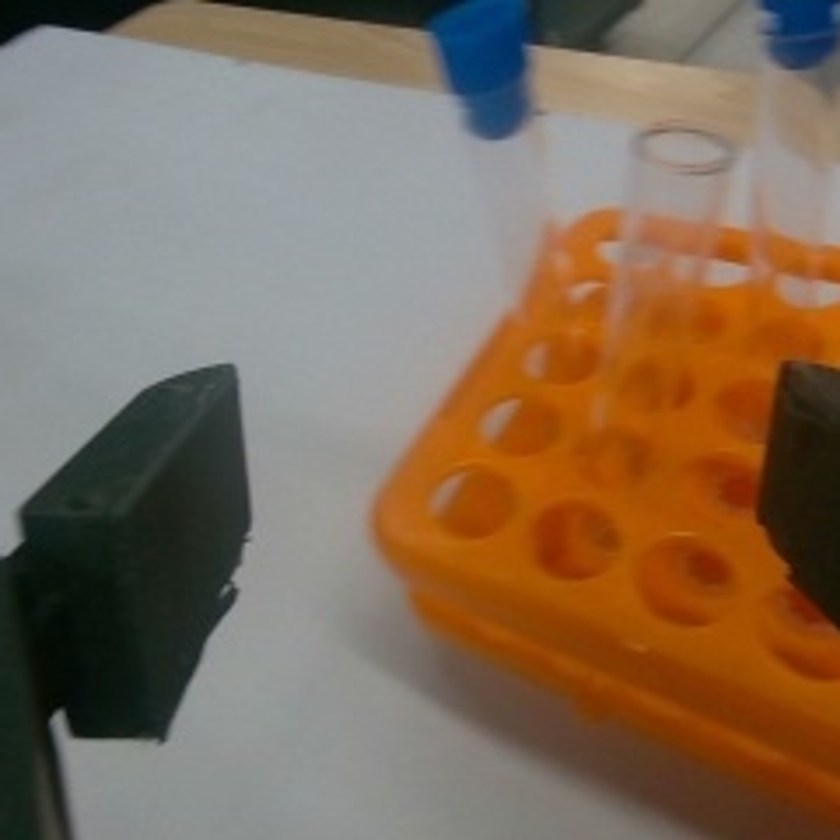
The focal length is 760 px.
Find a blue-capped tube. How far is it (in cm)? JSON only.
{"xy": [813, 85], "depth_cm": 13.3}
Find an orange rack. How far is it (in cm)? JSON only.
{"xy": [579, 551], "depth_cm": 14.9}
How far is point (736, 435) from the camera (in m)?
0.160
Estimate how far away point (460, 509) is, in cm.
15.9
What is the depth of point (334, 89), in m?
0.402
